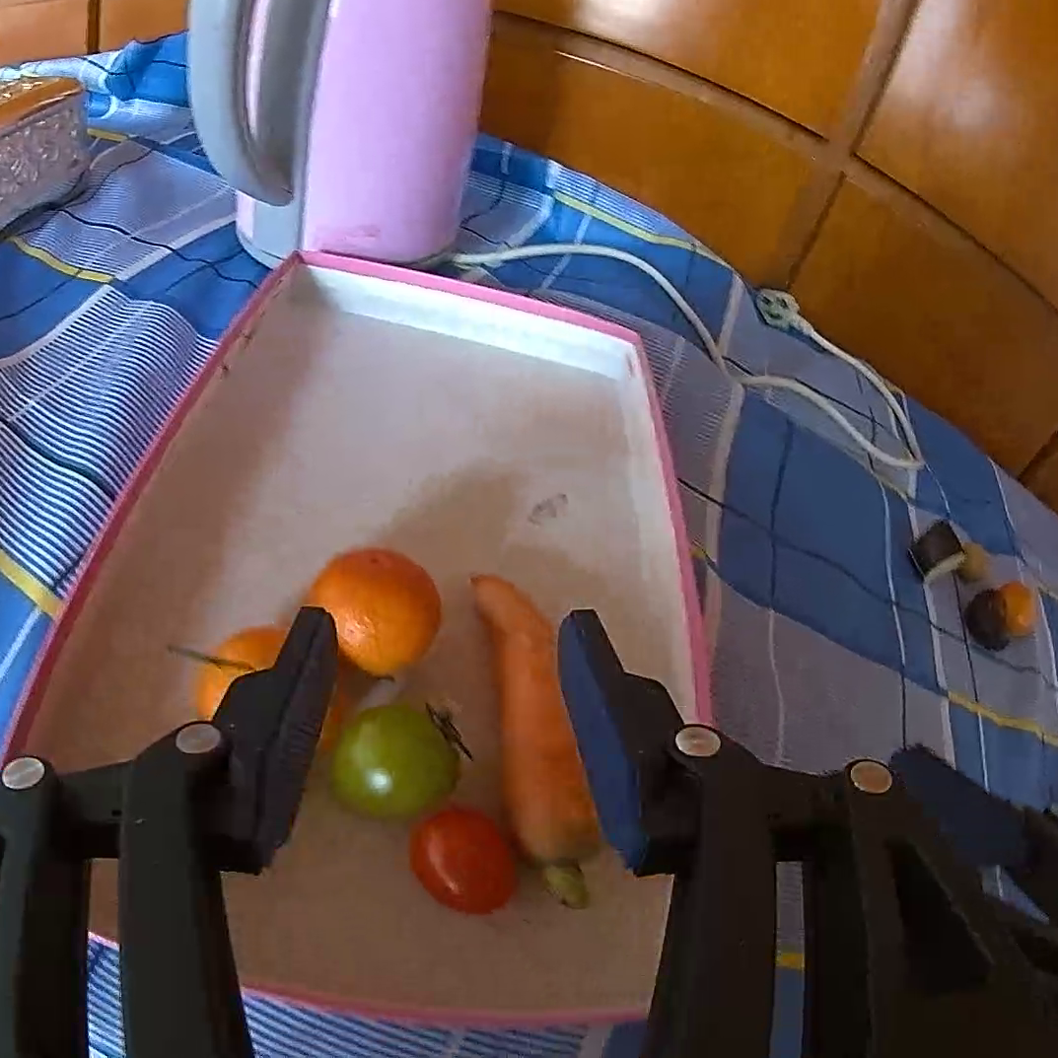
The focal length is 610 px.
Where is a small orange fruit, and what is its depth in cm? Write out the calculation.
Pixel: (381, 597)
Opposite edges: (342, 554), (417, 658)
Span in pixels = √((417 - 342)² + (658 - 554)²) = 128 px
Actual span ≈ 3.7 cm
Distance from the camera = focal length × actual span / span in pixels = 610 × 3.7 / 128 = 17.6 cm
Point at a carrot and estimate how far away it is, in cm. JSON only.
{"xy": [550, 811], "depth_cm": 13.1}
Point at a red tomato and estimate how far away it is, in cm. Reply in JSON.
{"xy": [462, 860], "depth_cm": 12.4}
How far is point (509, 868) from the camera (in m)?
0.126
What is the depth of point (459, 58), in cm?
26.1
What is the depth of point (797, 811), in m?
0.060
